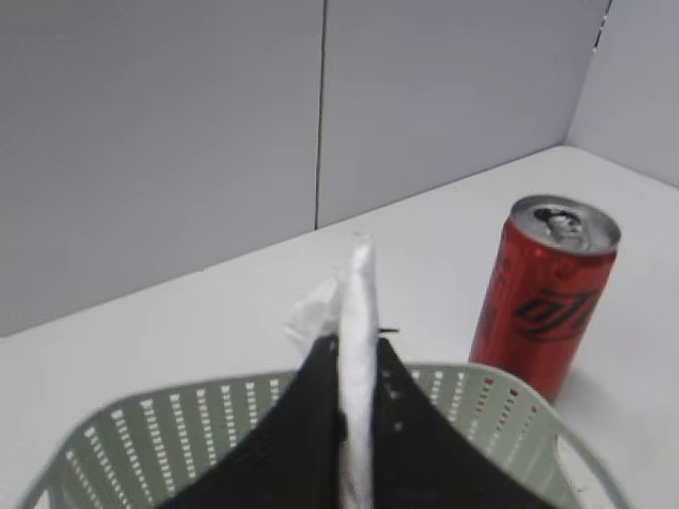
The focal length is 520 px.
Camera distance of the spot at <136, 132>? 14 in
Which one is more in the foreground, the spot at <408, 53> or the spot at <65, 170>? the spot at <65, 170>
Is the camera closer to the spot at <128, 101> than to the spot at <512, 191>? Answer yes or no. yes
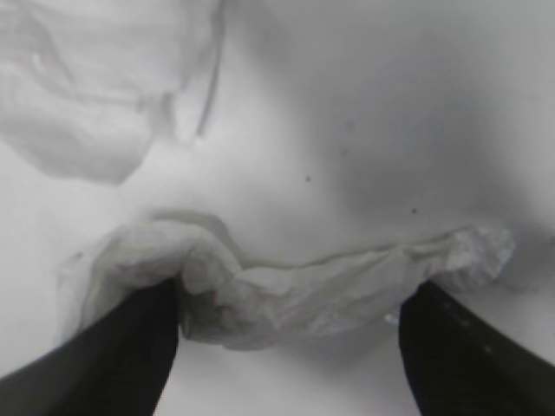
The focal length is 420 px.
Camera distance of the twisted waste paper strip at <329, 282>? 4 in
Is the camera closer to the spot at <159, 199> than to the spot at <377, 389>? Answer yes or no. yes
